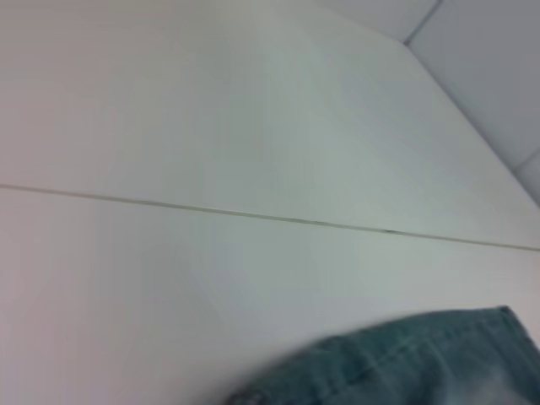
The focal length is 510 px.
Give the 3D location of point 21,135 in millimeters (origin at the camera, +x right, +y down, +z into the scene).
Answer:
(-179, -51, 383)

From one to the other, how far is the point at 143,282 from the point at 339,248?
21.8 centimetres

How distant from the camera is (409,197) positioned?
0.663m

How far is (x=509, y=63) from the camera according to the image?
1.017m

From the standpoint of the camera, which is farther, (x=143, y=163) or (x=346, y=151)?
(x=346, y=151)

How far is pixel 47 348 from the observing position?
0.285 metres

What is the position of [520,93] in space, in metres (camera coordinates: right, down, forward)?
(0.492, -0.215, 0.998)

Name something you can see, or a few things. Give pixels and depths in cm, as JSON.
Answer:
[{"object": "denim", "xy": [422, 364], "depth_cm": 43.3}]

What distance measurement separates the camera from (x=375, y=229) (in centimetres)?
56.2

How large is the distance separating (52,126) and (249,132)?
0.214m

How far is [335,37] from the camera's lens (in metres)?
0.957

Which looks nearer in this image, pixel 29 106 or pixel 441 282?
pixel 29 106

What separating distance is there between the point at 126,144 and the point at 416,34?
939 millimetres

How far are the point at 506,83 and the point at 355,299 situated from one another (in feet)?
2.485

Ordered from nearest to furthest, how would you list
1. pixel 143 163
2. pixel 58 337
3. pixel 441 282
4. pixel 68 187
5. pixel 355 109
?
pixel 58 337 < pixel 68 187 < pixel 143 163 < pixel 441 282 < pixel 355 109

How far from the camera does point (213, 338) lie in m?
0.348

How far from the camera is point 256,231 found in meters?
0.451

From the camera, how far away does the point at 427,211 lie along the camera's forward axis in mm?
662
